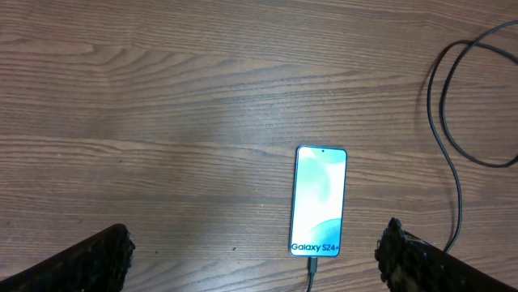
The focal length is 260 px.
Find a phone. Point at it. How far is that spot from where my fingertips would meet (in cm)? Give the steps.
Where the fingertips would meet: pixel (257, 239), depth ≈ 9.5 cm
Phone: pixel (320, 161), depth ≈ 37.8 cm
Ahead = object depth - fingertip depth = 37.8 - 9.5 = 28.3 cm
Right of the fingertips ≈ 8.9 cm
Down from the fingertips ≈ -1.2 cm
Total distance = √(ahead² + right² + down²) = √(28.3² + 8.9² + (-1.2)²) = 29.7 cm
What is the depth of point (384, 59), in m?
0.402
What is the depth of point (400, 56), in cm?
40.6
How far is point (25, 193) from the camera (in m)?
0.331
